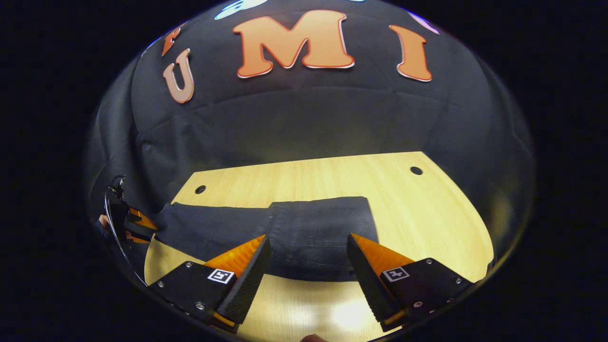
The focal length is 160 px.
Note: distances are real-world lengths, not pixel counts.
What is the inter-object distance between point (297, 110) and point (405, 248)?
543mm

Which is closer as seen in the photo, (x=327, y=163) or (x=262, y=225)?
(x=262, y=225)

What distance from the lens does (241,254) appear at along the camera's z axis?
0.342 ft

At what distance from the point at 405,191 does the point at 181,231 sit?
746mm

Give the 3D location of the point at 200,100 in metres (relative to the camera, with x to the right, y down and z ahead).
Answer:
(-0.391, -0.313, 0.400)

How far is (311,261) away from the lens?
248mm

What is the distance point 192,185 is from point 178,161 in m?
0.21

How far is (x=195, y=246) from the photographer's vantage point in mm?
300

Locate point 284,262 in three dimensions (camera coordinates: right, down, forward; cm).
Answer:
(-4.2, 20.1, 25.6)

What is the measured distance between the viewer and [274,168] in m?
0.60

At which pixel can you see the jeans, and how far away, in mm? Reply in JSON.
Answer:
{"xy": [304, 232], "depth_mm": 303}

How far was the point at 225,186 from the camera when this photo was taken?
540mm

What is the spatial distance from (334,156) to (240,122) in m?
0.40

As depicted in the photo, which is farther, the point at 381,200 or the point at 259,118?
the point at 259,118

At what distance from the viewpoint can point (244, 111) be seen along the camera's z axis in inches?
17.84

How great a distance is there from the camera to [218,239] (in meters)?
0.32

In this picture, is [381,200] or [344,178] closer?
[381,200]

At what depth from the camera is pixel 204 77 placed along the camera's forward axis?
1.084 feet
